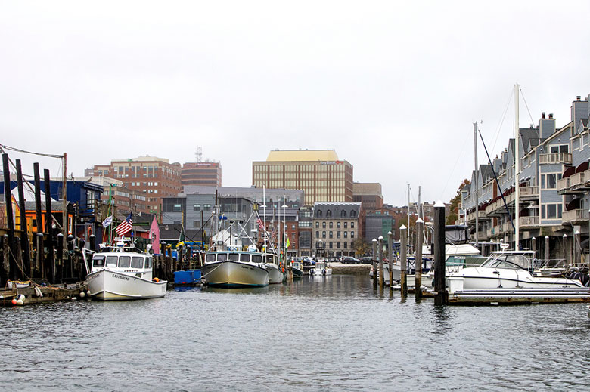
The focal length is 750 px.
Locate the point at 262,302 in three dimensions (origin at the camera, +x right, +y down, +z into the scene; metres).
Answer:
(-2.30, 7.45, 52.66)

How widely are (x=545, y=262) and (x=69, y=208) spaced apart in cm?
4695

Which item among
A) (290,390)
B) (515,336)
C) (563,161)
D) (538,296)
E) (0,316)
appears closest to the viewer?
(290,390)

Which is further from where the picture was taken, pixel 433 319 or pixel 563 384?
pixel 433 319

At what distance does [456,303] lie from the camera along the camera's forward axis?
144 feet

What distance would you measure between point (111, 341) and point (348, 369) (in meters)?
10.8

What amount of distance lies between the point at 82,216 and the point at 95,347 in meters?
51.2

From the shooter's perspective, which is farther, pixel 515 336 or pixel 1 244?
pixel 1 244

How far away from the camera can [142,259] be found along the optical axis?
169ft

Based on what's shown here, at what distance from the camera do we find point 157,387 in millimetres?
21078

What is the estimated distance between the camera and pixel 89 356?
26062 mm

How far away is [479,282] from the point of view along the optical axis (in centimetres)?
4803

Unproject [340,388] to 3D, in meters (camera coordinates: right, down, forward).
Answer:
(1.27, 5.36, 20.94)

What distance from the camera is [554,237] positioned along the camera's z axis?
262 ft

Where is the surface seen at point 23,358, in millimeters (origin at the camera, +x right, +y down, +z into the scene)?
(-9151, 5473, 25359)

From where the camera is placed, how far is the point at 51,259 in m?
50.6

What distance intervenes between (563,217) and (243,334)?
48.4 metres

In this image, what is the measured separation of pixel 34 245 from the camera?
66500 millimetres

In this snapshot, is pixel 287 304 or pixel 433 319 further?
pixel 287 304

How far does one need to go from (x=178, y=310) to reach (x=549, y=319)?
20678 millimetres

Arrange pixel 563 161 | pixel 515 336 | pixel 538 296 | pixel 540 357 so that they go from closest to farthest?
pixel 540 357, pixel 515 336, pixel 538 296, pixel 563 161

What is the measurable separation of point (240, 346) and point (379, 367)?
6.65m

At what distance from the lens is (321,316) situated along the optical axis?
1615 inches
